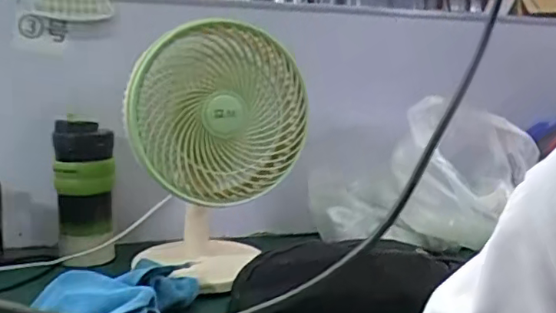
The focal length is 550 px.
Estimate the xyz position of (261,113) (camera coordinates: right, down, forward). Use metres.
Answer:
(-0.021, -0.055, 0.701)

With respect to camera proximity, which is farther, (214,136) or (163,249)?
(163,249)

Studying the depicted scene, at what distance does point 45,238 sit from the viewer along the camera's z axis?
927mm

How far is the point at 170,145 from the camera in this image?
69.3 centimetres

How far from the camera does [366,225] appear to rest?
0.872 m

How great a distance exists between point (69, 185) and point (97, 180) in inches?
1.72

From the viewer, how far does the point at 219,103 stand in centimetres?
67.7

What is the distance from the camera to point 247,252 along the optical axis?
0.842 m

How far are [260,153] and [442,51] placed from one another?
26.90 inches

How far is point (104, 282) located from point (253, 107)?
0.903ft

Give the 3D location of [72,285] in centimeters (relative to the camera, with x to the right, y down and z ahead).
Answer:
(-20.2, 12.7, 54.0)

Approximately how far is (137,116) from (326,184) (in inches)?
16.54

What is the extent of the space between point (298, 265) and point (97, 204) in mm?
361

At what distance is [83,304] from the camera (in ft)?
1.716

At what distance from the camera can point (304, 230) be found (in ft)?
3.288

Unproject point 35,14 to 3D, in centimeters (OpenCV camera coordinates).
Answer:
(-40.2, -23.7, 91.4)

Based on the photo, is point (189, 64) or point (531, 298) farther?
point (189, 64)

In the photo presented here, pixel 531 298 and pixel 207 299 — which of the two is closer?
pixel 531 298

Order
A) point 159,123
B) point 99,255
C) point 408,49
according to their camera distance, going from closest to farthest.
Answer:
point 159,123, point 99,255, point 408,49

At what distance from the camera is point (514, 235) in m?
0.239

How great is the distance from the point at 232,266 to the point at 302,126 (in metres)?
0.221

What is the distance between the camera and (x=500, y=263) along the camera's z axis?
0.782ft

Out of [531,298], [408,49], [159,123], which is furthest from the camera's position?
[408,49]
